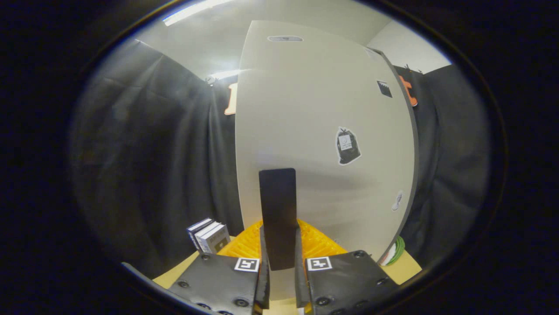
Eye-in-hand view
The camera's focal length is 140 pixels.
<question>Quick one: depth of pixel (255,250)? Tell me briefly.</question>
<answer>About 8.1 centimeters.</answer>
<question>I'm wondering how far pixel (233,88) is from pixel (197,161). Answer in a sentence.</question>
<answer>The distance is about 61.0 centimeters.</answer>
<question>depth of pixel (202,203)
Tell me briefly.</question>
<answer>Roughly 75.8 centimeters from the viewpoint.</answer>
